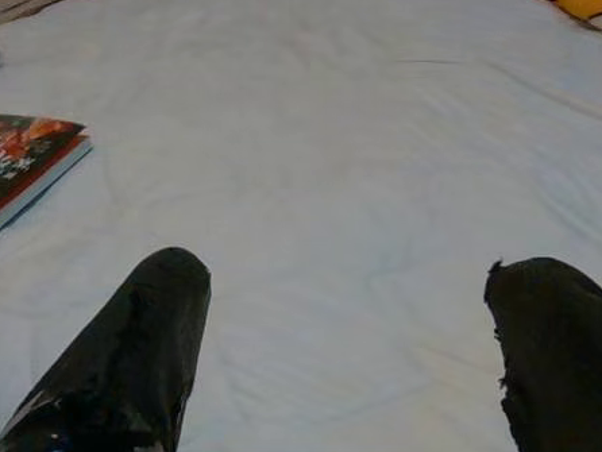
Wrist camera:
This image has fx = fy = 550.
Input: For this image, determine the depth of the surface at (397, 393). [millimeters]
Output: 300 mm
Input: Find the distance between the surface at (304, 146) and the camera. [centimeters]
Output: 51.8 cm
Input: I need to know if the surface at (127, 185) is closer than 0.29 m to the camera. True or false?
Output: false
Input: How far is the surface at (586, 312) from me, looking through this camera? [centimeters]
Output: 7.7 cm
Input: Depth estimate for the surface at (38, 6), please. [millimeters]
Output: 891 mm
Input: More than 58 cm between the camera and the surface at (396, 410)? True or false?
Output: false
